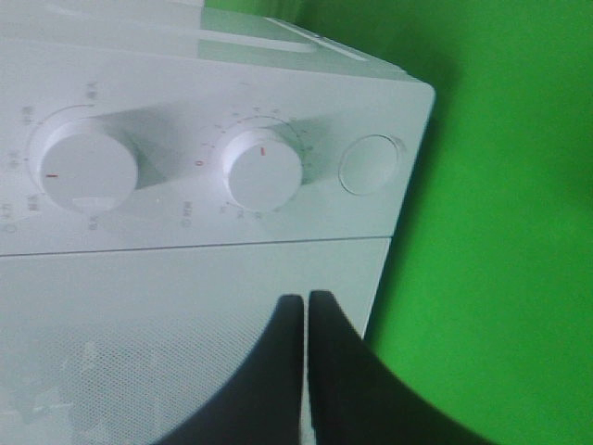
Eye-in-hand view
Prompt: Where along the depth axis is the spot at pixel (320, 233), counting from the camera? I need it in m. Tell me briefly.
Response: Relative to the camera, the spot at pixel (320, 233) sits at a depth of 0.254 m.

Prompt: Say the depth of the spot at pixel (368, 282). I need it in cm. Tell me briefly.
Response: The depth of the spot at pixel (368, 282) is 28.4 cm.

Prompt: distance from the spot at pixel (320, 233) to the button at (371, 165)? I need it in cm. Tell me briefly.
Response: The estimated distance from the button at (371, 165) to the spot at pixel (320, 233) is 4.6 cm.

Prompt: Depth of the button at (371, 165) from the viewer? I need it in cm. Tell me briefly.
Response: The distance from the camera to the button at (371, 165) is 24.2 cm.

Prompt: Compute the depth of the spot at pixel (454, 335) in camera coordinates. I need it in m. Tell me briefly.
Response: Along the camera's viewing axis, the spot at pixel (454, 335) is 0.241 m out.

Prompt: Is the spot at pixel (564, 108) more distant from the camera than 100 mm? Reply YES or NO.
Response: YES

